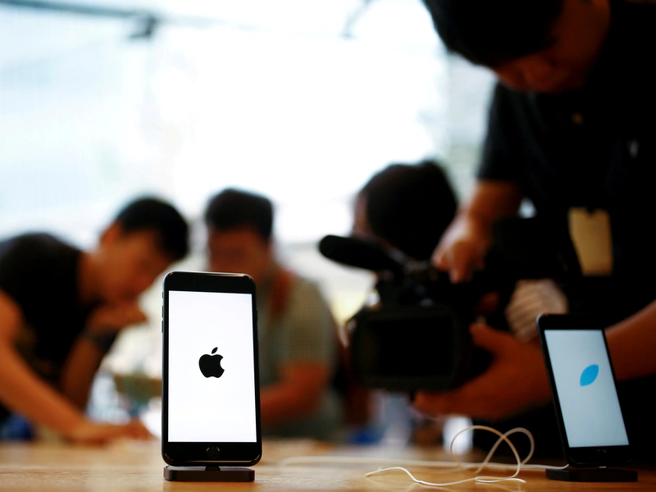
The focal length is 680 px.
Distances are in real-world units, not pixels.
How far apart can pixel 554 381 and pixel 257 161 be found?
1.98 metres

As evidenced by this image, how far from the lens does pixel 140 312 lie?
1.71 m

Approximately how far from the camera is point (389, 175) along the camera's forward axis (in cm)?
123

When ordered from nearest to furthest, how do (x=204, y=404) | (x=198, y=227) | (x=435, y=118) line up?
(x=204, y=404)
(x=198, y=227)
(x=435, y=118)

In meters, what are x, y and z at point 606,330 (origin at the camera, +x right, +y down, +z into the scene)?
(0.29, 0.09, 0.70)

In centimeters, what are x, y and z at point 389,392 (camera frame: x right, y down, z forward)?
(7, 16, 75)

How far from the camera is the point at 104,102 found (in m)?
2.56

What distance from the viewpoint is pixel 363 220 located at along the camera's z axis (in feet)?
4.13

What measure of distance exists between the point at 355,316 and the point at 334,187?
5.63 feet

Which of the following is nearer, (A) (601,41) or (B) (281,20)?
(A) (601,41)

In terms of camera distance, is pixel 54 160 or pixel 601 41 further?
pixel 54 160

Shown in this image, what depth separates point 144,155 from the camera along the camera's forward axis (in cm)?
259

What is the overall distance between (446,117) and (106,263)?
5.04 feet

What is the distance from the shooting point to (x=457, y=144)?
106 inches

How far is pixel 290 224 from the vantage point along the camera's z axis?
2.54 meters

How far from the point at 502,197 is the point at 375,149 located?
1370 millimetres

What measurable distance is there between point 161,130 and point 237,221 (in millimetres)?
1073

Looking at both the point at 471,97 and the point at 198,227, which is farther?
the point at 471,97

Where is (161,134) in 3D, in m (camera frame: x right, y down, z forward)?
(-0.63, -0.42, 2.55)

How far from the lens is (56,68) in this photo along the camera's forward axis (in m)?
2.51

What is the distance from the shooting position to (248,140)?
97.9 inches

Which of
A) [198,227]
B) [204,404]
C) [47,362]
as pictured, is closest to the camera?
[204,404]

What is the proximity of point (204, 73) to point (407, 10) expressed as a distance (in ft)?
2.62
